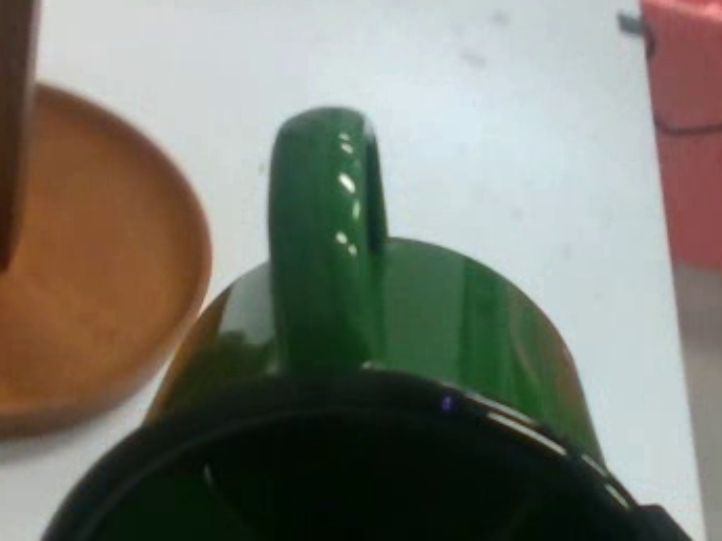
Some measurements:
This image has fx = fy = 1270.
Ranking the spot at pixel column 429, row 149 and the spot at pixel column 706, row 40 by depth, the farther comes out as the spot at pixel column 706, row 40.
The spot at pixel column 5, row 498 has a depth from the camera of 14.5 in.
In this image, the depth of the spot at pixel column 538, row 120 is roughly 22.6 in.
